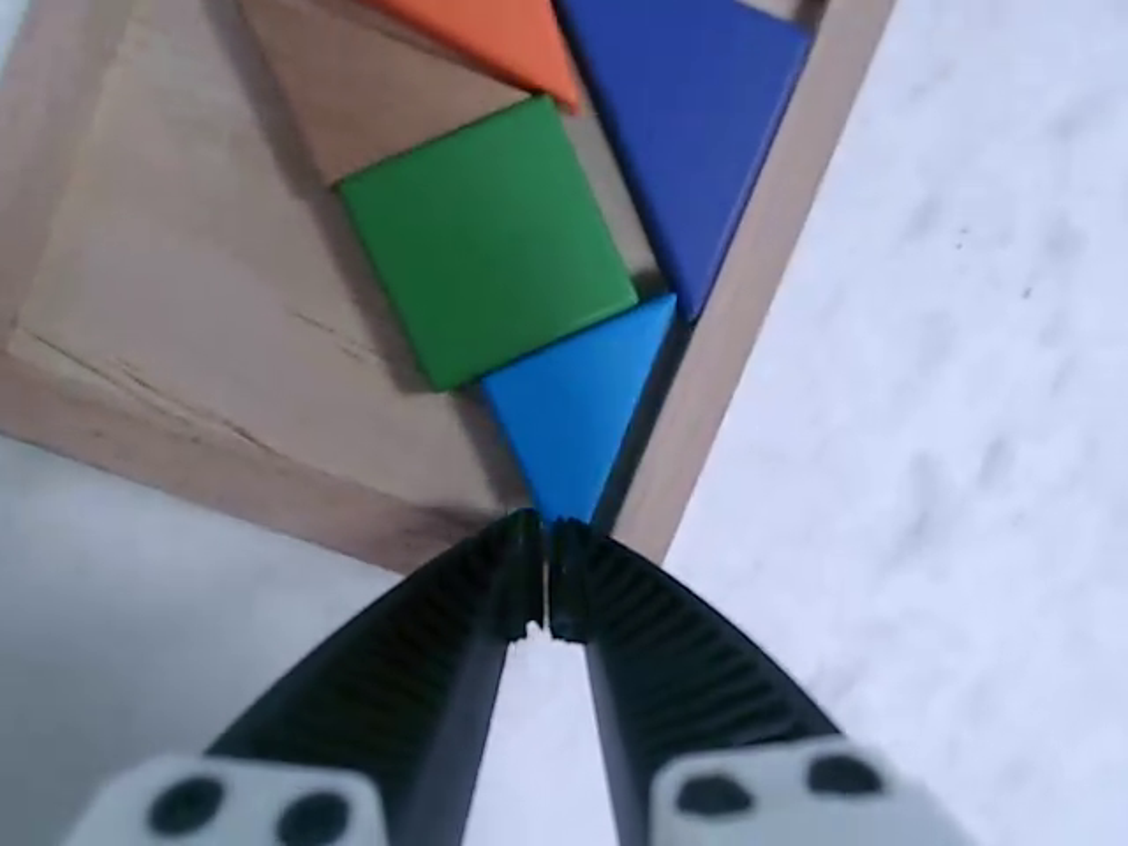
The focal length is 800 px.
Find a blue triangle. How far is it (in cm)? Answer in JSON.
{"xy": [691, 78], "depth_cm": 12.1}
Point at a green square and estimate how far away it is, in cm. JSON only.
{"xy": [483, 233], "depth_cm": 12.2}
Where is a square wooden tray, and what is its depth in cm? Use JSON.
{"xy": [201, 339], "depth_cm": 12.9}
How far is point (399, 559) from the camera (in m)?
0.131
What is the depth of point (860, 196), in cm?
13.3
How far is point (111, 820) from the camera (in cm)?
7.0
